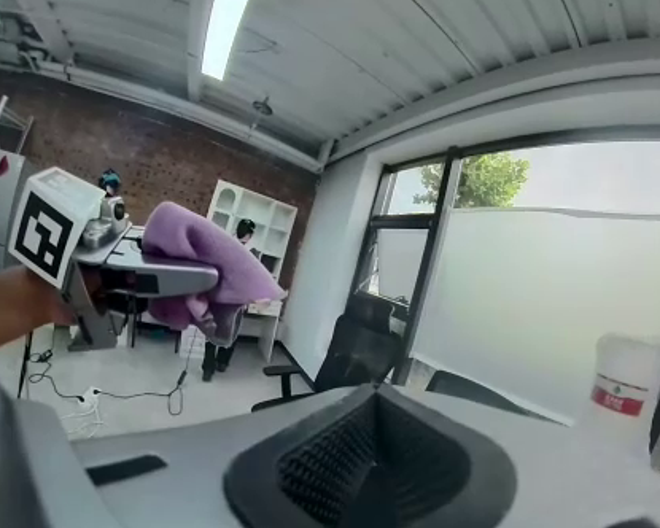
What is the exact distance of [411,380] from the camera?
72.36 inches

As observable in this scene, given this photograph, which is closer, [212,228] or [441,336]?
[212,228]

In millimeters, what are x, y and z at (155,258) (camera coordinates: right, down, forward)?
(-165, -6, 210)

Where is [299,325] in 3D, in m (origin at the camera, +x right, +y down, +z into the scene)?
(-0.394, 0.771, 3.028)

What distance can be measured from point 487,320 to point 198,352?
272.4 cm

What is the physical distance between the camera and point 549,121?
1054 mm

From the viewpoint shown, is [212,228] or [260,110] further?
[260,110]

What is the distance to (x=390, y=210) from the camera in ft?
8.676

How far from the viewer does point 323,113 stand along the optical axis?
248.8cm

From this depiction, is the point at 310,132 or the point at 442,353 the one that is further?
the point at 310,132

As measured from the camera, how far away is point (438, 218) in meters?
1.855

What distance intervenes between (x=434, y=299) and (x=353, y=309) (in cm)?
75.5

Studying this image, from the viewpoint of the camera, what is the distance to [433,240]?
1847 millimetres

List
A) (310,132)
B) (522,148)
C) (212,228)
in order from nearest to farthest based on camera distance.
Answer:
(212,228)
(522,148)
(310,132)

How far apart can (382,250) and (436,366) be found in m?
1.357

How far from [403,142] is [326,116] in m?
1.000

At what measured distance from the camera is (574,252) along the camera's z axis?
38.17 inches

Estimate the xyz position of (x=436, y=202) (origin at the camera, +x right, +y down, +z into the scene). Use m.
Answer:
(0.898, -0.536, 1.890)

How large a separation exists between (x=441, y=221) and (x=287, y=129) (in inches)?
95.74

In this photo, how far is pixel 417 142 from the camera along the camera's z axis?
1.998 meters

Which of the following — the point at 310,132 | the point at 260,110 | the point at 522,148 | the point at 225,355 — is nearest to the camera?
the point at 522,148

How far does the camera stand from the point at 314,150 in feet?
10.882

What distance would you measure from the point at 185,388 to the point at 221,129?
2.632 meters
